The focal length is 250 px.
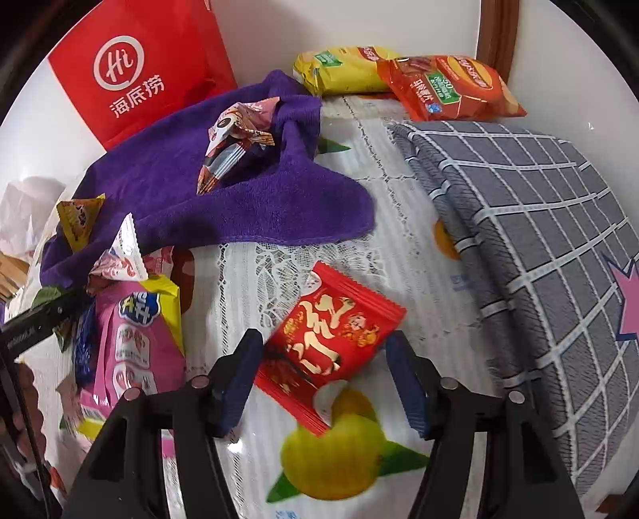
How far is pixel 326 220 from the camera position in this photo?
0.476ft

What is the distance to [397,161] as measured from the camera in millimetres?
186

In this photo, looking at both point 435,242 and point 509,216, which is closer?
point 509,216

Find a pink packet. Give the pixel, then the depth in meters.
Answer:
(140, 339), 0.100 meters

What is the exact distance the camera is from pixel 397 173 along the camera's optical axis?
0.589 ft

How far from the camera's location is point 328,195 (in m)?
0.14

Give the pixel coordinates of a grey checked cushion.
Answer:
(539, 240)

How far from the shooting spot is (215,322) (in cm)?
13.7

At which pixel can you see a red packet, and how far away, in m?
[332,335], 0.110 m

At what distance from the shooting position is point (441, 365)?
114 millimetres

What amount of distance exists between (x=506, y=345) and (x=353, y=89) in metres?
0.31

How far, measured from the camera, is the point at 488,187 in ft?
0.41

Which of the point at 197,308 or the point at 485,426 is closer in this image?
the point at 485,426

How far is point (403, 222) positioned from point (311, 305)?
0.284 ft

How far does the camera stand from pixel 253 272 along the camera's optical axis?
147 mm

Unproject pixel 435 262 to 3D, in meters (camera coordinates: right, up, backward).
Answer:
(0.069, 0.006, -0.141)

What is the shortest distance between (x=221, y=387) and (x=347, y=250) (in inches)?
4.22

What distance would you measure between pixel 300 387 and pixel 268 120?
0.663 feet

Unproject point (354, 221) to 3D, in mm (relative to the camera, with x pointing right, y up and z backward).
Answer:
(19, 31, -151)

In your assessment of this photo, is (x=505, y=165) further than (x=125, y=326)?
Yes
